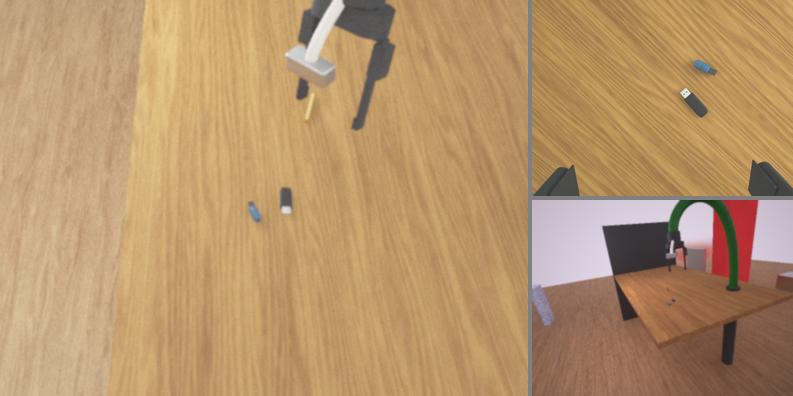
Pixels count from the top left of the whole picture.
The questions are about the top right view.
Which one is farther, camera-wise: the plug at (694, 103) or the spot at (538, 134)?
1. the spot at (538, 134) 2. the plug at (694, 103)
1. the spot at (538, 134)
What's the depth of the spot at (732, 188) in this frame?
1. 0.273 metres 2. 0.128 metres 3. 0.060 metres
1. 0.273 metres
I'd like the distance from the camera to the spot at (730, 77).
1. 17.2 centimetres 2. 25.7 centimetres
2. 25.7 centimetres
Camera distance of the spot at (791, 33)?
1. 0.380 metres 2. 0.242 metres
2. 0.242 metres
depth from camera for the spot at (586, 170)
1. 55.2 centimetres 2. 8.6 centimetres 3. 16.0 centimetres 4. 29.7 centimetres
4. 29.7 centimetres
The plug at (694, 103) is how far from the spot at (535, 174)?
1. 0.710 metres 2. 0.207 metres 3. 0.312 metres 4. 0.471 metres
3. 0.312 metres
